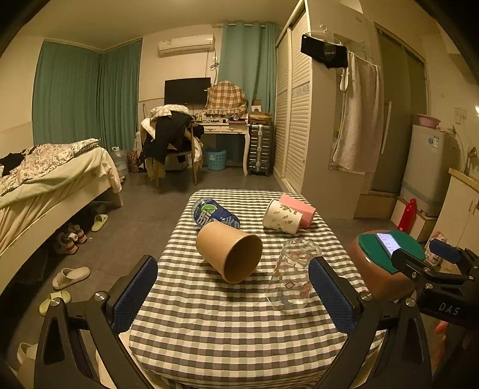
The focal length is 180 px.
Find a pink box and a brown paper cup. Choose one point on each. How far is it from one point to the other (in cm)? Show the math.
Pink box: pixel (298, 206), depth ~ 44.4 cm
Brown paper cup: pixel (238, 251), depth ~ 32.5 cm
Difference across the image ~ 17.5 cm
Depth difference = 44.4 - 32.5 = 11.9 cm
Distance = sqrt(difference across the image**2 + depth difference**2) = sqrt(17.5**2 + 11.9**2) = 21.2 cm
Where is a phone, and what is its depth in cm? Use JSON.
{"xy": [388, 242], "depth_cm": 41.8}
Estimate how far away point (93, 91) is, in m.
2.191
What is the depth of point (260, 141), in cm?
231.0
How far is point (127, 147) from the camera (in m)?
2.888
